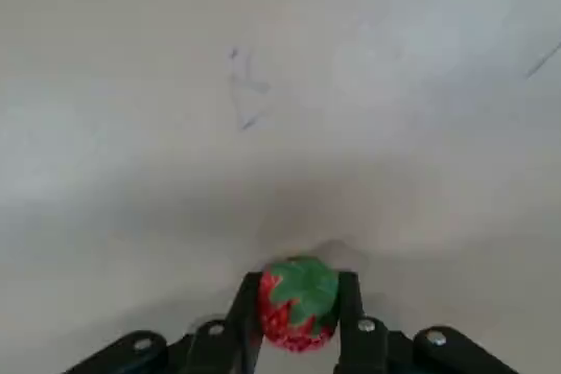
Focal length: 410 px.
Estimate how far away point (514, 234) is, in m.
0.165
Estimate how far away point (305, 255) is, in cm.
16.5
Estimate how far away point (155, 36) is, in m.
0.161
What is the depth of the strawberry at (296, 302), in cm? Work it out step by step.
True span: about 3.0 cm
Endpoints: (293, 351), (300, 257)
Apparent span = sqrt((300 - 293)^2 + (351 - 257)^2) = 94 px
Depth = focal length * true span / apparent span = 410 * 3.0 / 94 = 13.1 cm
